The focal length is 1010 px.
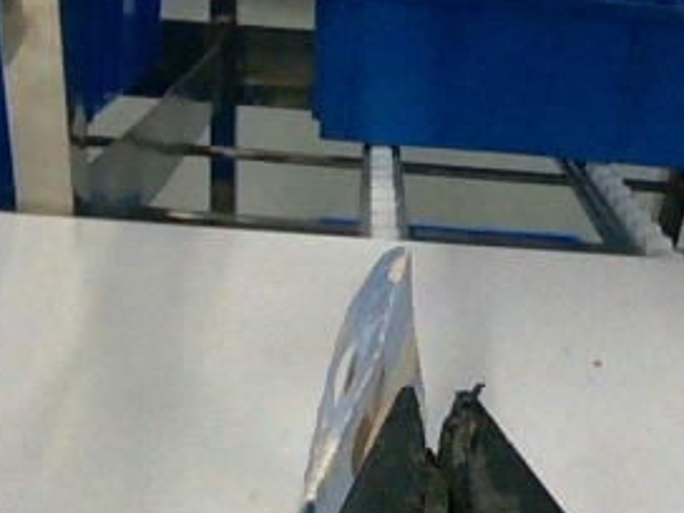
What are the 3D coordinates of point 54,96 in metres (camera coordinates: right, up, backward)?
(-0.174, 0.097, -0.603)

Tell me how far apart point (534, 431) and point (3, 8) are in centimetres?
37.9

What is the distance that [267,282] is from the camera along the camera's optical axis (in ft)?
1.971

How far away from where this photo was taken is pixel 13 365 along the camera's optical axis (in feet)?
1.727

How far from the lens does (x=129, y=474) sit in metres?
0.469

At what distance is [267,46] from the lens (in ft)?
4.368

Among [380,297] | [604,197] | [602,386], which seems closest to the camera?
[380,297]

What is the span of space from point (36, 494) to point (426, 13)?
2.224 feet

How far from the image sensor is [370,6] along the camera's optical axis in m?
0.992

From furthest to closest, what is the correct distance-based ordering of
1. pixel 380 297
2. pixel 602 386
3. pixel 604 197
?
pixel 604 197
pixel 602 386
pixel 380 297

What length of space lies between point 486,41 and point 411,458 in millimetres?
955

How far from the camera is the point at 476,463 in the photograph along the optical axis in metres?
0.088

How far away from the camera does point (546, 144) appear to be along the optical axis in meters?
1.052

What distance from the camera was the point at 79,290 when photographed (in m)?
0.584

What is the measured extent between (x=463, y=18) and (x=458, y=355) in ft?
1.750

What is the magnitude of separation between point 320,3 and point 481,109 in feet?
0.652

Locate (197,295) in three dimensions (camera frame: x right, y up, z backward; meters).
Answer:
(-0.083, -0.022, -0.588)

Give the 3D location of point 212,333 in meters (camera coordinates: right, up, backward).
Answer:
(-0.071, -0.042, -0.560)

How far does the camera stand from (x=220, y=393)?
0.518 metres

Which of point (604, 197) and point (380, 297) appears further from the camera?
point (604, 197)

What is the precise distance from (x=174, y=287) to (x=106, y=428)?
0.120 m

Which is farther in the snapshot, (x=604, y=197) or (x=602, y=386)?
(x=604, y=197)
